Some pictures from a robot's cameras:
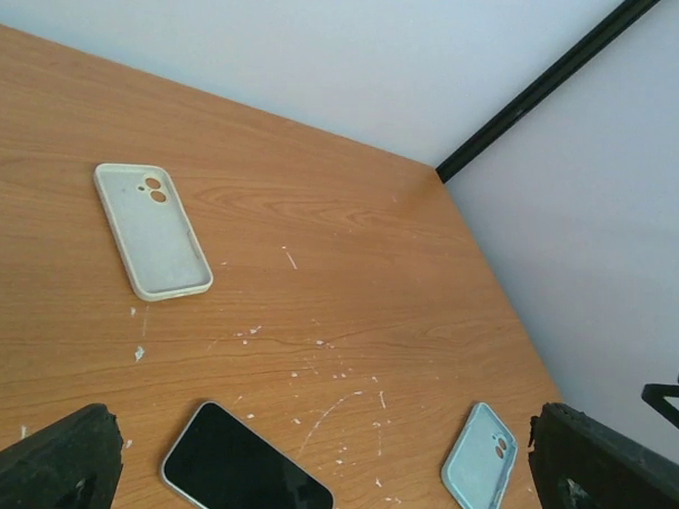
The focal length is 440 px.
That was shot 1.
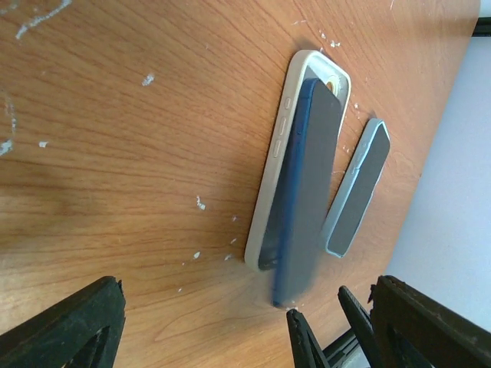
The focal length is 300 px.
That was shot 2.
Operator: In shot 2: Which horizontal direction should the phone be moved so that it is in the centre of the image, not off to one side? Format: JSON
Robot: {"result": "left"}
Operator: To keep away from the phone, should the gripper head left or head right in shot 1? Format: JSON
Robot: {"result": "right"}
